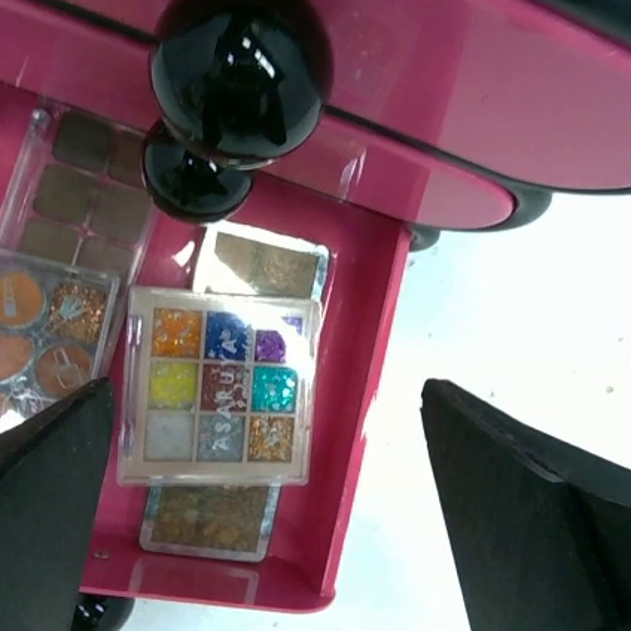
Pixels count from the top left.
**Question:** Do you need to move left to be aligned with the open pink drawer at 344,374?
1: Yes 2: No
**Answer:** 2: No

**Question:** For alignment with the multicolour palette at 222,386, is a rightward move of the end effector required?
1: Yes 2: No
**Answer:** 2: No

**Question:** Is my end effector aligned on the brown-swatch palette at 81,180 inside 30 millimeters?
1: No 2: Yes
**Answer:** 1: No

**Question:** Is the tool tip left of the longer gold-brown palette at 212,517?
1: No 2: Yes
**Answer:** 1: No

